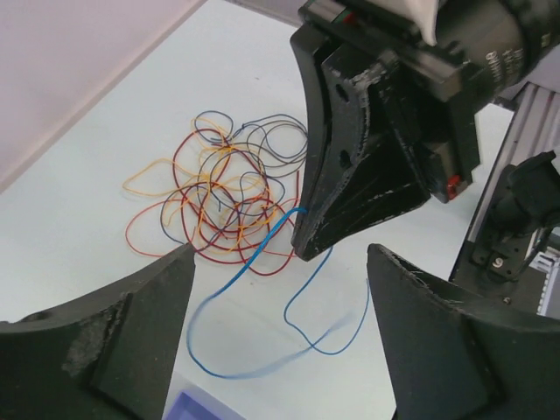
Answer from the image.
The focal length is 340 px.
Determine whether point (257,227) or point (274,395) is closer to the camera.
point (274,395)
Between point (277,76) and point (403,216), which is nearer the lens?
point (403,216)
Let me know whether point (381,122) is farther from the camera than 0.08 meters. Return a boolean.
True
Does point (39,271) lie beyond 0.7 meters of the camera? Return a boolean.
False
What's the range from the camera to point (52,280)? Answer in meters. A rough figure will do.
0.51
